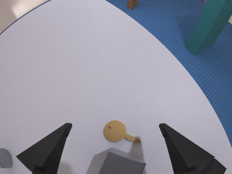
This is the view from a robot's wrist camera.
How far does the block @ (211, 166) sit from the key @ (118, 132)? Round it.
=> 0.14 m.
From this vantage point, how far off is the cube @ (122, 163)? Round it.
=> 0.09 m.
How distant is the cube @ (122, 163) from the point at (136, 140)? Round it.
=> 0.05 m.
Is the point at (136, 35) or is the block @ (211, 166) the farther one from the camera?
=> The point at (136, 35).
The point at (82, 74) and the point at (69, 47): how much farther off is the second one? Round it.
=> 0.03 m.
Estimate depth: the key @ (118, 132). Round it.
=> 0.14 m.
